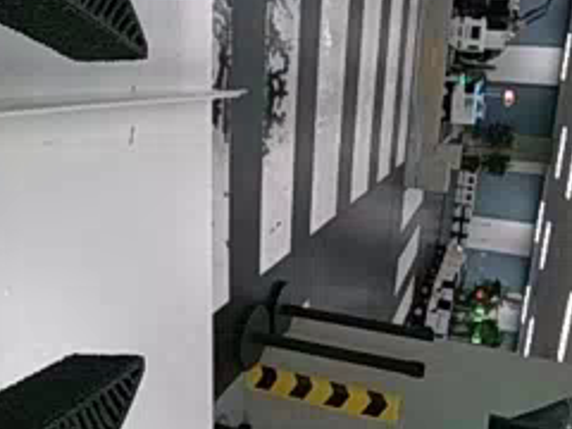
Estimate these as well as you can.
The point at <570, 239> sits 8.7 m from the camera.
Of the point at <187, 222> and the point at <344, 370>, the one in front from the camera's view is the point at <187, 222>.
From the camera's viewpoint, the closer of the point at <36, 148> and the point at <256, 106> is the point at <36, 148>.
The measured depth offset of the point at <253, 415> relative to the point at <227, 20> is 0.7 m.
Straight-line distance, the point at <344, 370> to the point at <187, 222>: 2.3 m.
